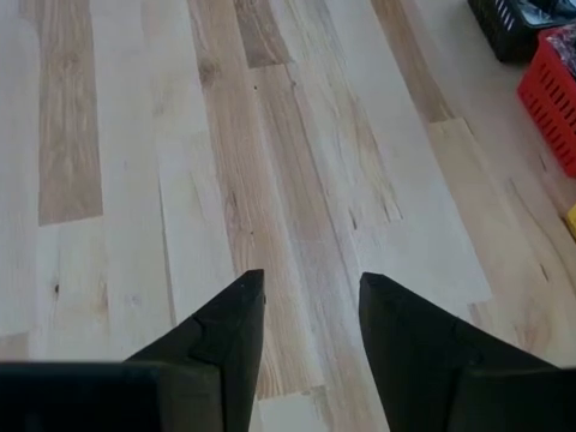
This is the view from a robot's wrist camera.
Estimate depth: the spot at pixel (322, 180). Answer: It's roughly 12.0 inches from the lens.
How far are the spot at pixel (429, 181) and the spot at pixel (147, 383) from each other? Answer: Best guess: 12.0 inches.
Distance between the spot at pixel (322, 180) and the spot at pixel (117, 59) please Answer: ~8.3 inches
Tell me the distance between the spot at pixel (462, 335) and the spot at pixel (390, 136). Answer: 10.8 inches or so.
So how far away from us is the spot at pixel (462, 335) in this picture? Answer: Roughly 2.7 inches from the viewpoint.
Estimate how far from the lens the spot at pixel (429, 181) is. Answer: Roughly 12.2 inches from the viewpoint.
Let me know the depth of the spot at pixel (390, 136). Answer: It's about 12.8 inches away.
Need to know the nearer one: the spot at pixel (155, 63) or the spot at pixel (147, 383). Answer: The spot at pixel (147, 383) is the nearer one.
